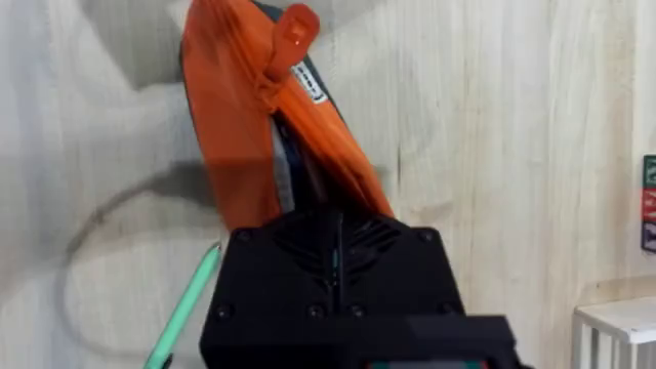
(1) Which lies at a shorter distance from the camera: the point at [223, 230] or the point at [442, 302]?
Solution: the point at [442, 302]
(2) distance the point at [572, 56] and the point at [44, 297]
Solution: 43.9 centimeters
(3) In this picture, how far from the camera is the point at [132, 221]?
Solution: 25.1 centimeters
(4) Please tell me the depth of the point at [44, 297] as seen from the camera.
Solution: 24.3 centimeters
(5) So how far away from us is the point at [572, 56] in this picture?
Solution: 32.0 centimeters
